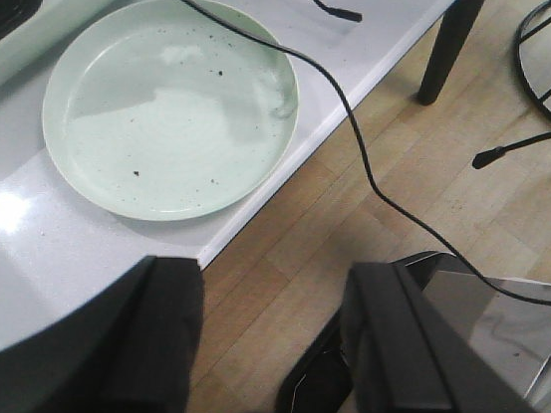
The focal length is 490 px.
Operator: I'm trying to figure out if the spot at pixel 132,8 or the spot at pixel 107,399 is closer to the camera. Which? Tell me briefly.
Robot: It looks like the spot at pixel 107,399 is nearer.
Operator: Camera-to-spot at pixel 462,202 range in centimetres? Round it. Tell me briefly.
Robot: 114 cm.
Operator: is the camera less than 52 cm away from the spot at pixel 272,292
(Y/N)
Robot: N
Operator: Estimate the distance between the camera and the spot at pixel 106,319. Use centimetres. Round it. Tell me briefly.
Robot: Its depth is about 8 cm.
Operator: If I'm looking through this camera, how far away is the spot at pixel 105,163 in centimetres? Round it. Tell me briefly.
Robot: Roughly 35 cm from the viewpoint.
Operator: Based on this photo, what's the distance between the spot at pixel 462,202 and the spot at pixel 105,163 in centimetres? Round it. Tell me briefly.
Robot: Roughly 97 cm in a straight line.
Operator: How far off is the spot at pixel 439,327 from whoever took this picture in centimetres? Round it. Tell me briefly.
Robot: The spot at pixel 439,327 sits about 9 cm away.
